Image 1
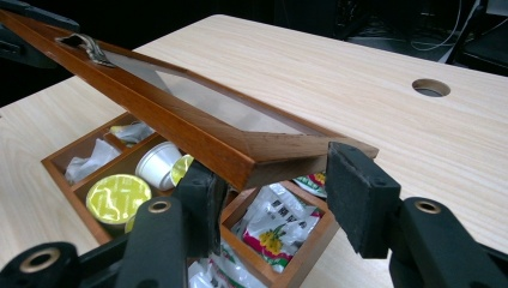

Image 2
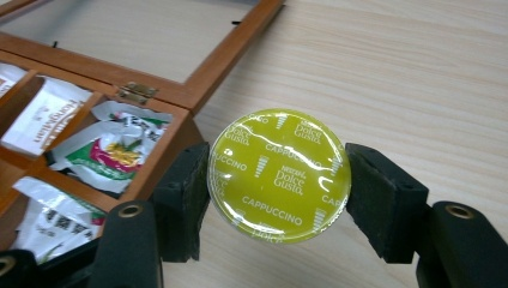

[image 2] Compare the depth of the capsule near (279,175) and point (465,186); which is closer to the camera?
The nearer one is the capsule near (279,175).
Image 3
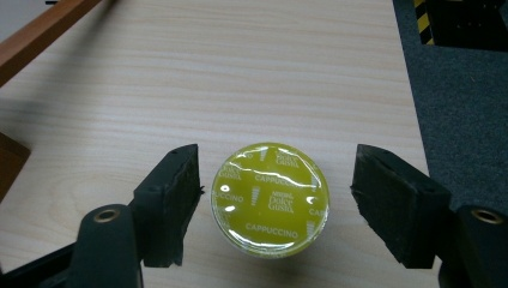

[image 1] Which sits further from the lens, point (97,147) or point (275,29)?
Point (275,29) is farther.
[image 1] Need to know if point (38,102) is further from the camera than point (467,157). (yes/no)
Yes
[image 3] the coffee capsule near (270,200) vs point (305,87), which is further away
Farther: point (305,87)
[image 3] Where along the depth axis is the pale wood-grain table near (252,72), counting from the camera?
The pale wood-grain table near (252,72) sits about 19.9 cm away.
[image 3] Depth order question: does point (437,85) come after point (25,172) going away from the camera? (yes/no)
Yes
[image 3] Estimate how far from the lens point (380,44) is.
Close to 21.2 cm.
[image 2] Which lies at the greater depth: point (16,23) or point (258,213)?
Farther: point (16,23)
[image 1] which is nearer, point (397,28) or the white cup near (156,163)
The white cup near (156,163) is closest.
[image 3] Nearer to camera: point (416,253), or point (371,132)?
That would be point (416,253).
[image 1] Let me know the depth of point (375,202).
Somewhere near 6.9 cm.
